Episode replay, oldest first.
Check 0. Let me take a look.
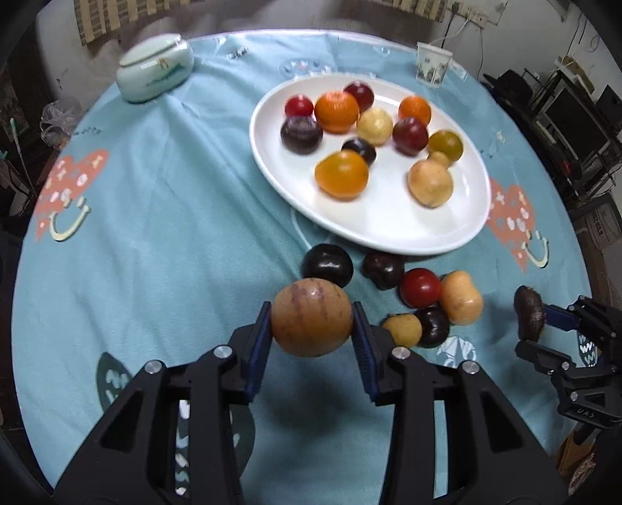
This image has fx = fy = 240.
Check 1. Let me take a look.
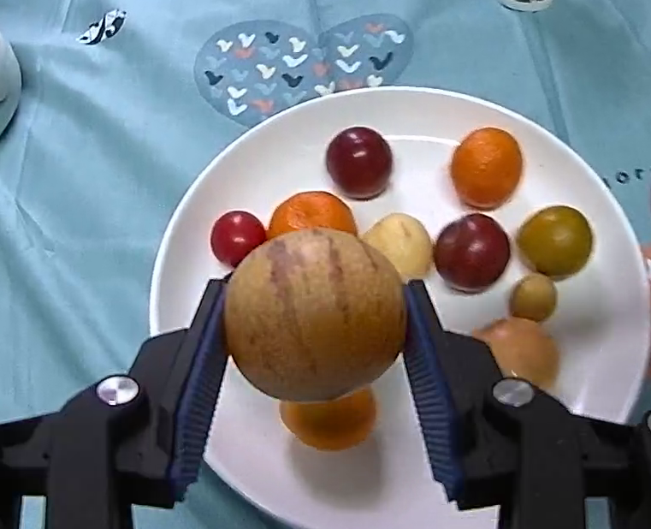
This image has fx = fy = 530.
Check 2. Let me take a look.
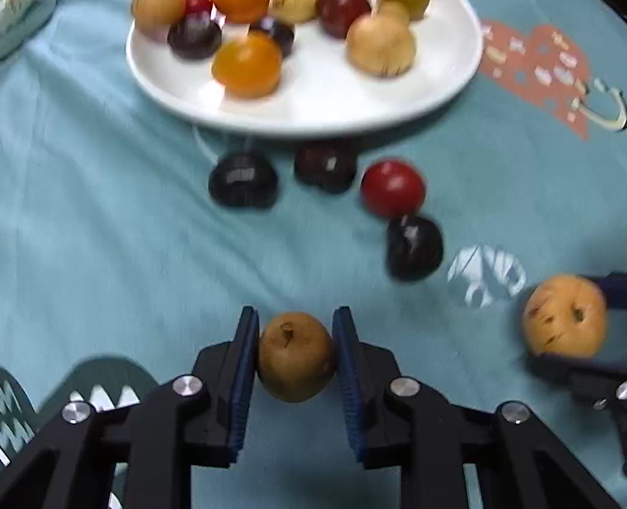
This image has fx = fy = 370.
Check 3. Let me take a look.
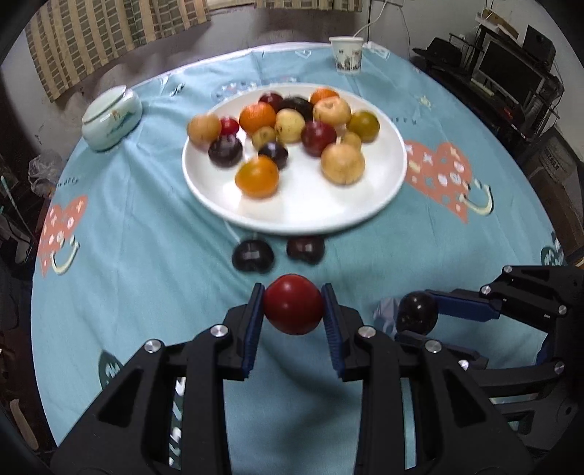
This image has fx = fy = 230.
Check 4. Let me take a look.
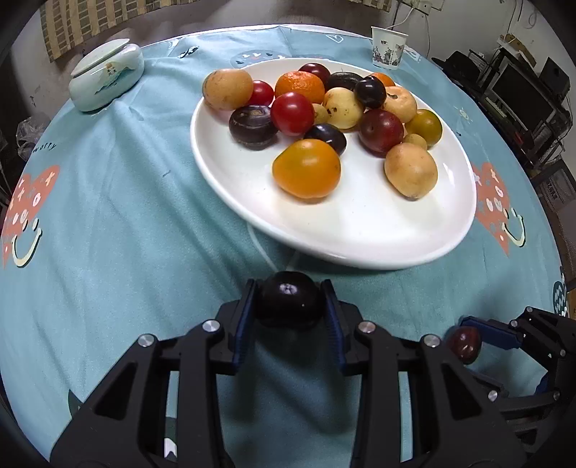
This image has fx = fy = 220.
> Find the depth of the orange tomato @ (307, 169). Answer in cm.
12.3
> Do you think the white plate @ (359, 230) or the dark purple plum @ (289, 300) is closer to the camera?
dark purple plum
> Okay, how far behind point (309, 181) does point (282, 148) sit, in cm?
4.2
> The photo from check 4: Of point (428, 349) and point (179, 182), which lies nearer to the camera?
point (428, 349)
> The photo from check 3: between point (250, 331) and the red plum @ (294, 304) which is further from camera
red plum @ (294, 304)
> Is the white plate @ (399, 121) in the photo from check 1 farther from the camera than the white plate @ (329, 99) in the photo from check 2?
Yes.
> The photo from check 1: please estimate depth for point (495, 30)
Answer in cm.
37.1
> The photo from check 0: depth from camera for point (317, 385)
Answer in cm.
14.2
